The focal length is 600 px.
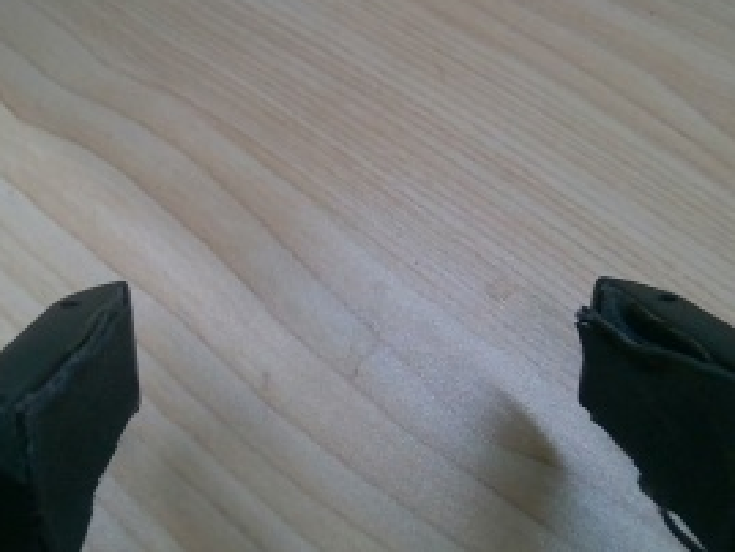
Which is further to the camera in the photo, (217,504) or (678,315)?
(217,504)

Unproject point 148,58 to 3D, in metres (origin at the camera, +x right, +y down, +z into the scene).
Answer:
(-0.060, -0.060, 0.158)

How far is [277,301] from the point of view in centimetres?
12.4

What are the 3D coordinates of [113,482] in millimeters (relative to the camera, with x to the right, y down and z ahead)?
(-45, 37, 102)

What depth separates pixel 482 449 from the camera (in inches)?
4.43

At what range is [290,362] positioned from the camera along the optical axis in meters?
0.117

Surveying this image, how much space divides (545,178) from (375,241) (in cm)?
4.6

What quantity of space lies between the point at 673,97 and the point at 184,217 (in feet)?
0.432

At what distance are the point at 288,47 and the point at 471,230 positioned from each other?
0.075 metres

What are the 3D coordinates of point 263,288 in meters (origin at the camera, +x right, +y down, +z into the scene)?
(-0.022, 0.003, 0.125)

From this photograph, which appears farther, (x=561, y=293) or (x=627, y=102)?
(x=627, y=102)

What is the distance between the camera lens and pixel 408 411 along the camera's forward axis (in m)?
0.115

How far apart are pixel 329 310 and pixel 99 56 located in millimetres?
100

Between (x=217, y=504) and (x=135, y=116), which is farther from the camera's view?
(x=135, y=116)

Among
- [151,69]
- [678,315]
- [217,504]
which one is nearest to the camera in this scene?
[678,315]

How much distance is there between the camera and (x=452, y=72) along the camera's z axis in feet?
0.539

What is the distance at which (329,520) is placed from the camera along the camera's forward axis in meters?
0.103

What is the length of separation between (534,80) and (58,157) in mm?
125

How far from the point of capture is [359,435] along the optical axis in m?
0.111

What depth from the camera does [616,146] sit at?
0.155m

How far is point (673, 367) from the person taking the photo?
2.99 inches

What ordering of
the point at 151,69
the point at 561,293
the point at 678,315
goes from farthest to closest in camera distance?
the point at 151,69 → the point at 561,293 → the point at 678,315
